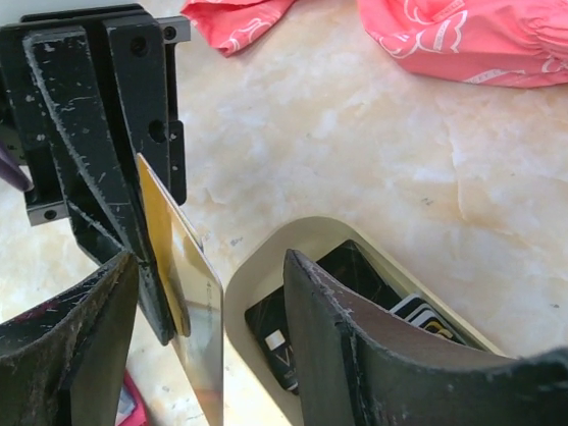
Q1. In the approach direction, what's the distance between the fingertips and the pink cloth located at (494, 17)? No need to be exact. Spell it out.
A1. fifteen centimetres

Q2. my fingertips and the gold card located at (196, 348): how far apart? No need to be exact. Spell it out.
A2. three centimetres

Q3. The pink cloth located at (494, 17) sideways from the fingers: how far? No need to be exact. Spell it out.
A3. fifteen centimetres to the right

